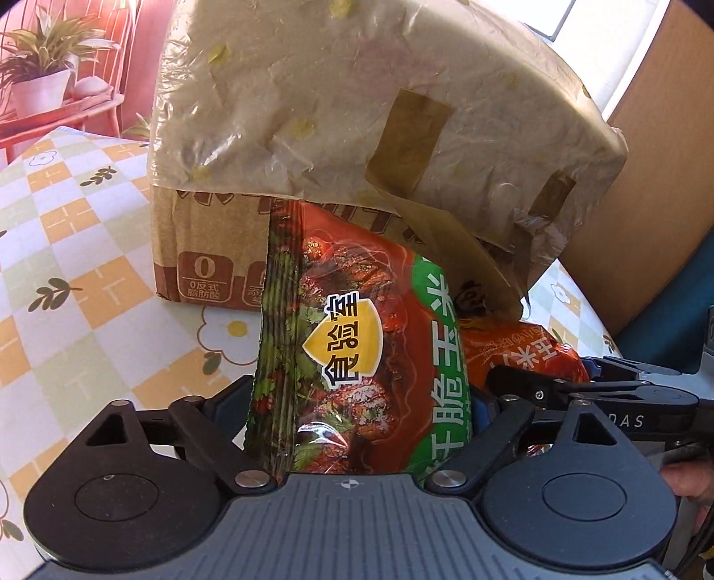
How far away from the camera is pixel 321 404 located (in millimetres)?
97

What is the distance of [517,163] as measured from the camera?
0.527 ft

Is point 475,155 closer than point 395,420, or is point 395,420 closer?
point 395,420

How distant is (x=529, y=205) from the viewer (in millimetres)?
184

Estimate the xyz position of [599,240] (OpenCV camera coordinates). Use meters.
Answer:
(0.486, -0.120, 0.509)

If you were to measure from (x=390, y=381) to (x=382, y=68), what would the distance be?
12.5 cm

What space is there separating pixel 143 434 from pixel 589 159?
0.257 metres

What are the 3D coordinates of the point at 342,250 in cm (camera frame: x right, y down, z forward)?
(-0.3, -1.8, 12.0)

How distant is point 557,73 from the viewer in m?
0.114

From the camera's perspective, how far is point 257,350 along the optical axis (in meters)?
0.215

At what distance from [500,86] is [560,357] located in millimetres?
169

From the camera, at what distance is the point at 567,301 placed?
0.427 meters

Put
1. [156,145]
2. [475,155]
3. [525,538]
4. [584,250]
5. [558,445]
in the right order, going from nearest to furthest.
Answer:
[525,538], [558,445], [156,145], [475,155], [584,250]

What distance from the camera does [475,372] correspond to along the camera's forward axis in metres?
0.191

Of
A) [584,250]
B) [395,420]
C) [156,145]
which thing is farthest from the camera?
[584,250]

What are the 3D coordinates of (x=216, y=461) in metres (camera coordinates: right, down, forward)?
(-0.030, 0.036, 0.064)

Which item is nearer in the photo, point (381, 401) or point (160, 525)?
point (160, 525)

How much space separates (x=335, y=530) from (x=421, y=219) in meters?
0.156

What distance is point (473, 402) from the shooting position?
11.1 centimetres

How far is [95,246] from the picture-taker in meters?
0.215

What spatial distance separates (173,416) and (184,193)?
114 millimetres

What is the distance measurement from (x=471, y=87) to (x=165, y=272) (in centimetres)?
19.9

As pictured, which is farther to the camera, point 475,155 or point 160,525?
point 475,155
